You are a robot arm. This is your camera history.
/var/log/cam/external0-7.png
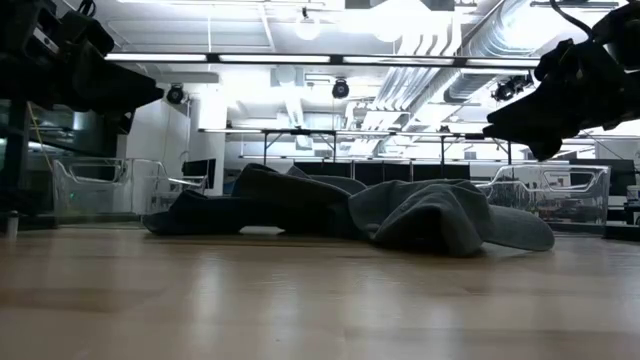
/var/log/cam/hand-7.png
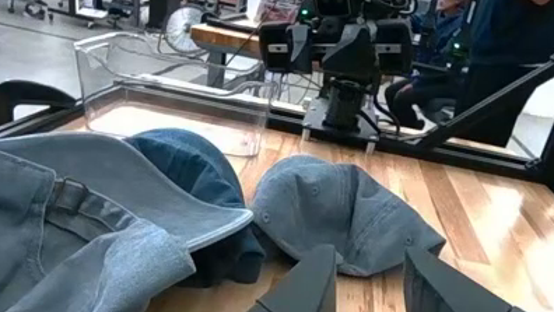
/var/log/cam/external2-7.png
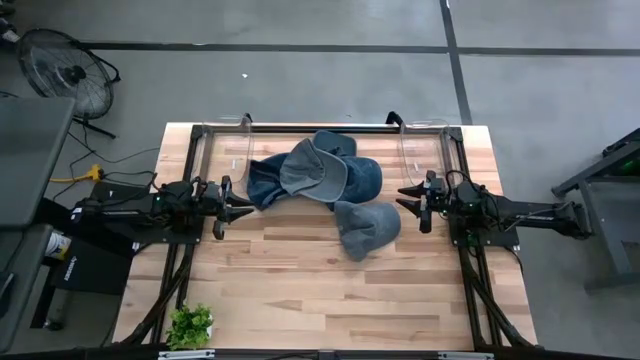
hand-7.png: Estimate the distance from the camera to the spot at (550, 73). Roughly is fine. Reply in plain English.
That's 67 cm.

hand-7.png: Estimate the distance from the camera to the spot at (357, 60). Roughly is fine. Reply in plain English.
It's 55 cm away.

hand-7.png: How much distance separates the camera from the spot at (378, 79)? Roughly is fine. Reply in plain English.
Maybe 71 cm.

